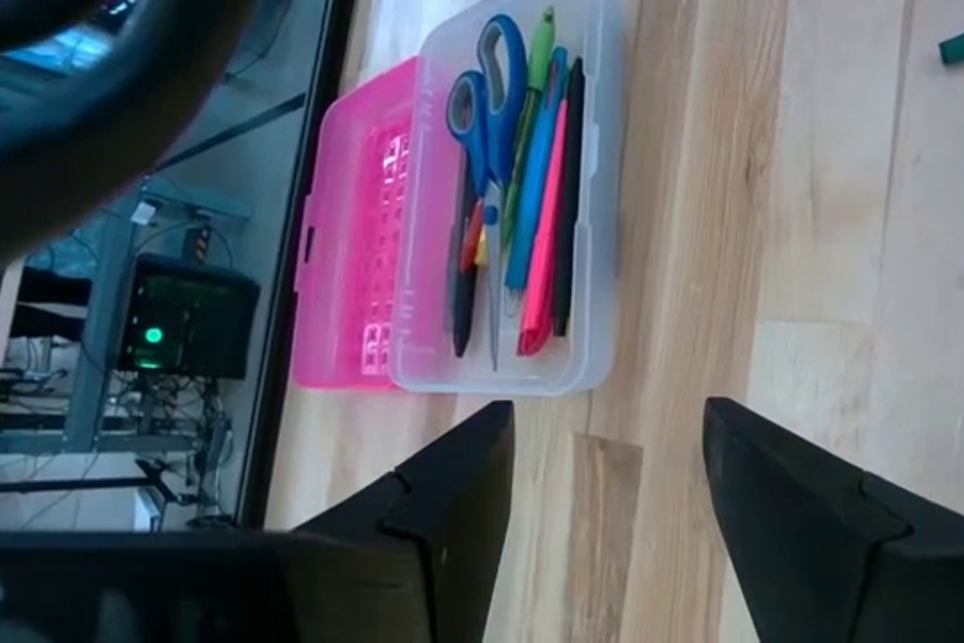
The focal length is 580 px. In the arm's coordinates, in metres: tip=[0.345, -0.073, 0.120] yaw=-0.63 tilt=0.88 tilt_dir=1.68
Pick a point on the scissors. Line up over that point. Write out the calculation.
Scissors: at (486, 97)
Where the gripper would land: (816, 452)
Offset right in the image ≈ -0.141 m
Offset up in the image ≈ 0.193 m
Image right, in the arm's axes = (cos(yaw), sin(yaw)) = (cos(-0.63), sin(-0.63)) = (0.808, -0.589)
Image up, in the arm's axes = (-sin(yaw), cos(yaw)) = (0.589, 0.808)
Move = offset right × image right + offset up × image up = -0.141 × (0.808, -0.589) + 0.193 × (0.589, 0.808) = (0.000, 0.239) m
Goal = tip + move = (0.345, -0.073) + (0.000, 0.239) = (0.345, 0.166) m
Length of the move = √(0.000² + 0.239²) = 0.239 m
Lined up before the move (within 0.02 m)? 0.239 ≥ 0.02, so no
